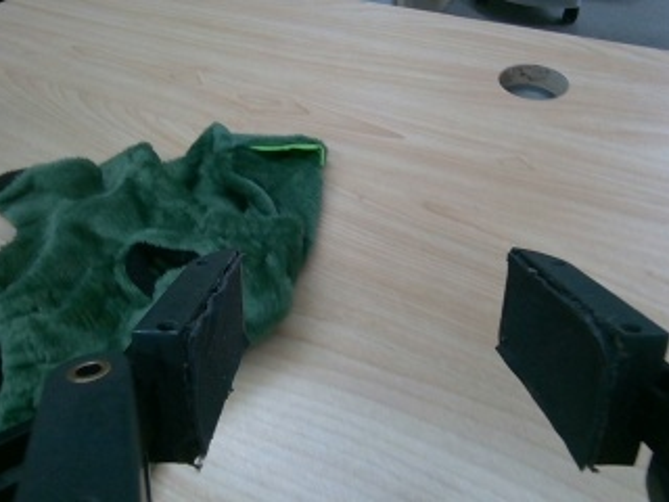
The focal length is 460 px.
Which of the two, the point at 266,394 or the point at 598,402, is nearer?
the point at 598,402

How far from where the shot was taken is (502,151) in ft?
0.933

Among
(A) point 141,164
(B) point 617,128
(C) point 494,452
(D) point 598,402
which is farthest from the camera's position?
(B) point 617,128

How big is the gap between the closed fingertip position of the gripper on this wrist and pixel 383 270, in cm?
11.9

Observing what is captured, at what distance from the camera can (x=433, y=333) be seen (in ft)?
0.674

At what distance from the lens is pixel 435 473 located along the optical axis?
16.8 cm

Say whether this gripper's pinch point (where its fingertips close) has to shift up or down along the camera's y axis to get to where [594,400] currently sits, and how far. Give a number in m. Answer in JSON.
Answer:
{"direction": "down", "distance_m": 0.017}

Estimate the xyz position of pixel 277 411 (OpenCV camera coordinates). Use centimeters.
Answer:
(-2.4, 6.6, 18.6)

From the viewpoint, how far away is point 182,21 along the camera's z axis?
1.420 feet

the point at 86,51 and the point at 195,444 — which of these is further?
the point at 86,51

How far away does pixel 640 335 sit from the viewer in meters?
0.066

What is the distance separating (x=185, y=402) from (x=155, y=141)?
0.918 feet

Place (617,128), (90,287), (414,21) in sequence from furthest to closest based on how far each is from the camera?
(414,21) → (617,128) → (90,287)

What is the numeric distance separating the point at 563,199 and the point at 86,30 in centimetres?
44.8

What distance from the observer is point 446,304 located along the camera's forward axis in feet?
0.706

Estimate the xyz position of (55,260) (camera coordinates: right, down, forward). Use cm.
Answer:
(-13.1, 0.4, 21.2)

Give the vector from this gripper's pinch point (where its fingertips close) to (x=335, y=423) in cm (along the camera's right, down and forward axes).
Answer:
(-0.8, 6.3, 7.0)

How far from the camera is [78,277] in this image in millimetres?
215

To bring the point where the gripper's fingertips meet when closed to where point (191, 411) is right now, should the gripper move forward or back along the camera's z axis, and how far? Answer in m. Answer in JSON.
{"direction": "back", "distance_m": 0.043}

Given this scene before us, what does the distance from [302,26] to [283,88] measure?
0.347ft

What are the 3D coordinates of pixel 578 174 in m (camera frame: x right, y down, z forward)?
(0.144, -0.045, 0.267)

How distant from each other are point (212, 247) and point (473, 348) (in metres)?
0.125

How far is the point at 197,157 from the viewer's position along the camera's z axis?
28.2 centimetres

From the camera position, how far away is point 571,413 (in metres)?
0.077

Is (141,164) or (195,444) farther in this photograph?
(141,164)

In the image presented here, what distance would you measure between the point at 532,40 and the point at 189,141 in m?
0.286

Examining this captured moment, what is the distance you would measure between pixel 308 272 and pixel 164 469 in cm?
10.7
